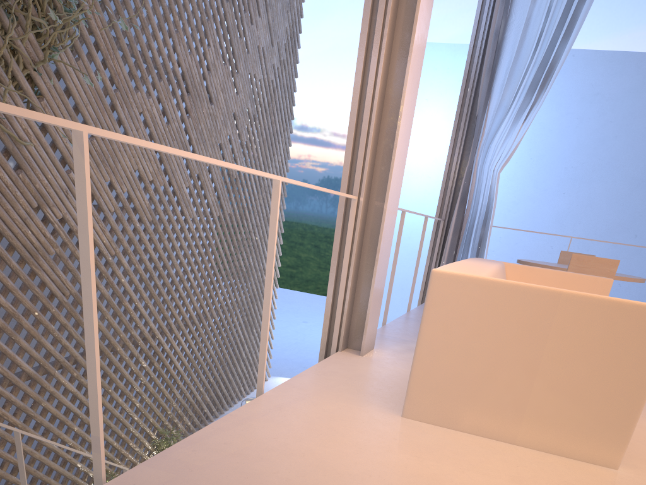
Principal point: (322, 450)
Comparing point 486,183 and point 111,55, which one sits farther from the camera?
point 486,183

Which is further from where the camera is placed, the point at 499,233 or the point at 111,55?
the point at 499,233

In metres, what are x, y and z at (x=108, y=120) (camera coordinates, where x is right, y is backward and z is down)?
(-1.06, -2.57, -1.63)

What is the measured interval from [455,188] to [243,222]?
1.96 metres

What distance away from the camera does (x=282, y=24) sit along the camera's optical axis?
4283 mm

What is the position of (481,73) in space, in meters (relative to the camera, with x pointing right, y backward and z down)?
(0.90, -2.96, -2.15)

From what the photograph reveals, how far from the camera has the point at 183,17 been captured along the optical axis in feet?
9.78

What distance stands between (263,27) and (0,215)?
3.07m

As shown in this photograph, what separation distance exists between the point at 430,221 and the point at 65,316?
7.74 metres

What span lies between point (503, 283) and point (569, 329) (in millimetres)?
168

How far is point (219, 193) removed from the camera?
387 cm

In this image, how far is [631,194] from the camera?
785cm

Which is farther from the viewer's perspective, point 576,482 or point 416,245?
point 416,245

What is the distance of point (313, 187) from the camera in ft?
4.22

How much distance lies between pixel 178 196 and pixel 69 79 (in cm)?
108

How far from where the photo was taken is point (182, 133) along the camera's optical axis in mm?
3227

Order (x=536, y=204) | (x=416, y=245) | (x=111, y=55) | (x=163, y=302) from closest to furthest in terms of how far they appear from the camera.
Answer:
(x=111, y=55)
(x=163, y=302)
(x=536, y=204)
(x=416, y=245)

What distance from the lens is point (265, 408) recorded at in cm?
121

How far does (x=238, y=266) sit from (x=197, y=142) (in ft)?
3.79

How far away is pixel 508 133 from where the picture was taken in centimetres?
297

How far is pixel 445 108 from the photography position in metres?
8.30

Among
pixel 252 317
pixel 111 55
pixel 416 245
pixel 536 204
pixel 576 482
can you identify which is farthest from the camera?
pixel 416 245

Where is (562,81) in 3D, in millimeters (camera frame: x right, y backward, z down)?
(3537, -7669, -5456)
